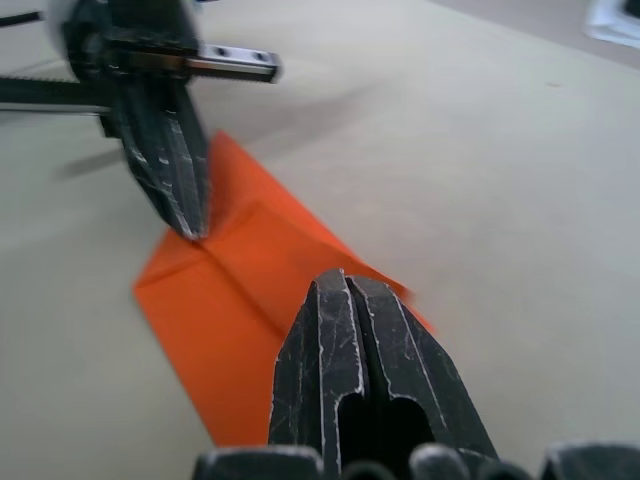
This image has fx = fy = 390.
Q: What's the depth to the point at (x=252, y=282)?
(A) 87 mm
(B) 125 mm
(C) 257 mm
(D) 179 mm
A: (B) 125 mm
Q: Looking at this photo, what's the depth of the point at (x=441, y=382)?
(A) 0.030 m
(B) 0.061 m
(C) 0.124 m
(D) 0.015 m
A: (B) 0.061 m
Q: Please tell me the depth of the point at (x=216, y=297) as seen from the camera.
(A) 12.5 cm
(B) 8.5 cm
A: (A) 12.5 cm
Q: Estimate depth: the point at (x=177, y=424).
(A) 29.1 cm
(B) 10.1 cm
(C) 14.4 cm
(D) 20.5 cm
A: (B) 10.1 cm
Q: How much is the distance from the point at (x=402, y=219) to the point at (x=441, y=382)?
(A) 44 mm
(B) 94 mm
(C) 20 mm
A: (B) 94 mm
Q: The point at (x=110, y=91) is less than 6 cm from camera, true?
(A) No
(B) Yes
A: (A) No
